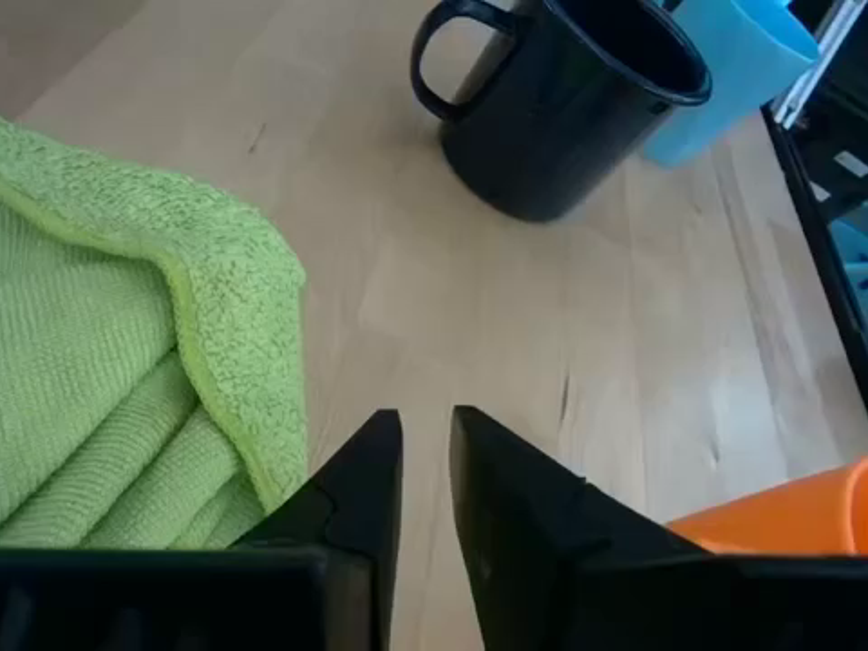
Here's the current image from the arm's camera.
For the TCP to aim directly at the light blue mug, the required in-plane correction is 8.4 inches to the right and 3.9 inches up.
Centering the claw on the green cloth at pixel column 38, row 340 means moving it 3.4 inches to the left and 0.2 inches up.
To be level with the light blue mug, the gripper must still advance 10.6 inches.
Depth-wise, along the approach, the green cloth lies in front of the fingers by 1.3 inches.
